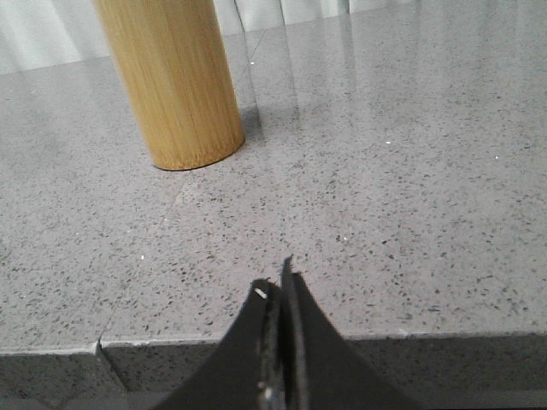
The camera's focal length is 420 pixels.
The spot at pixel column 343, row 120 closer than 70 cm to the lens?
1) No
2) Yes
2
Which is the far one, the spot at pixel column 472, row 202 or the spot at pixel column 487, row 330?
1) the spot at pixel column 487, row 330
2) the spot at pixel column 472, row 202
2
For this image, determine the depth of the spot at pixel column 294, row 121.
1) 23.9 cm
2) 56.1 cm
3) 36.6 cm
3
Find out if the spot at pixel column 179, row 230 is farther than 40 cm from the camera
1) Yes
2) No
2
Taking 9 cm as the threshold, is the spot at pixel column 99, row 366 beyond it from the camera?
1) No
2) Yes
2
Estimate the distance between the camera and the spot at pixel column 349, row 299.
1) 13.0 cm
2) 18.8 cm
2
